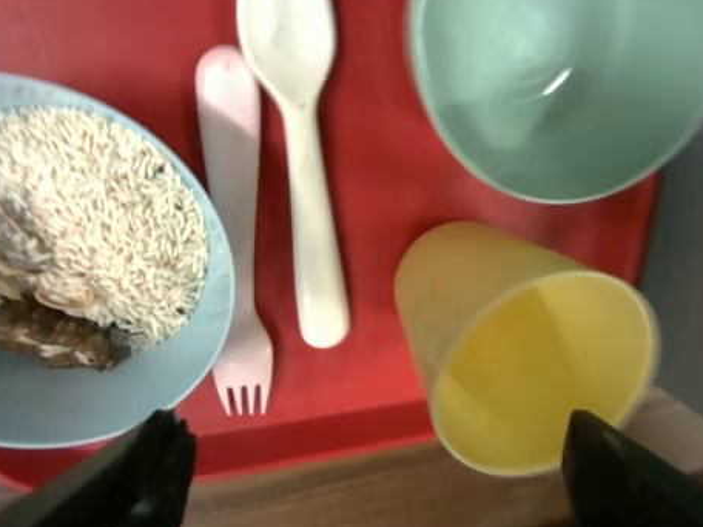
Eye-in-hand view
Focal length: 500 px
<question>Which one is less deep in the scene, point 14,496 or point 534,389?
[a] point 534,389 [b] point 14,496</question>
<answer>a</answer>
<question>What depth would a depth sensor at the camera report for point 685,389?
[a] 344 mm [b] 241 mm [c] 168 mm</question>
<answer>b</answer>
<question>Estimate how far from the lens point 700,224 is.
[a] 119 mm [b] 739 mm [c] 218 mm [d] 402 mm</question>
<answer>c</answer>
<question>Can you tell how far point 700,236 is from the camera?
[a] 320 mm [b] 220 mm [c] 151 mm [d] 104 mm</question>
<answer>b</answer>
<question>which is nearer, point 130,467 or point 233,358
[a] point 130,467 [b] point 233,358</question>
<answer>a</answer>
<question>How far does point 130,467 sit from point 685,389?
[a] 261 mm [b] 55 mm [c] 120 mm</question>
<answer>a</answer>
